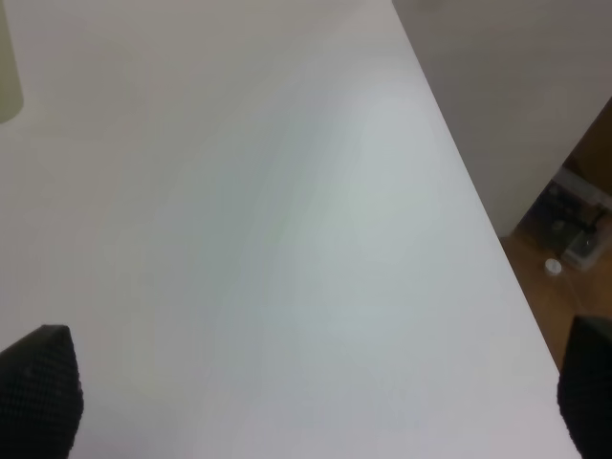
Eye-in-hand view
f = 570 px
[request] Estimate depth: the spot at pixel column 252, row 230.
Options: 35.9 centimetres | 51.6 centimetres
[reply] 35.9 centimetres
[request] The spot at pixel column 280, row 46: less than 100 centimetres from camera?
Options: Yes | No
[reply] Yes
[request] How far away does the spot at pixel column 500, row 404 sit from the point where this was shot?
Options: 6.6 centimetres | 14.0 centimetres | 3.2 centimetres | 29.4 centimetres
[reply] 29.4 centimetres
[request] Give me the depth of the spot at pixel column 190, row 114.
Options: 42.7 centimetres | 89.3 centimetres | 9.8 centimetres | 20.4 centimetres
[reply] 42.7 centimetres
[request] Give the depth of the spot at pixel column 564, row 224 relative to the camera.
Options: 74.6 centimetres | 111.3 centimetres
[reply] 111.3 centimetres
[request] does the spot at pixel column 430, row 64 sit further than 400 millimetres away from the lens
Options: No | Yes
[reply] Yes
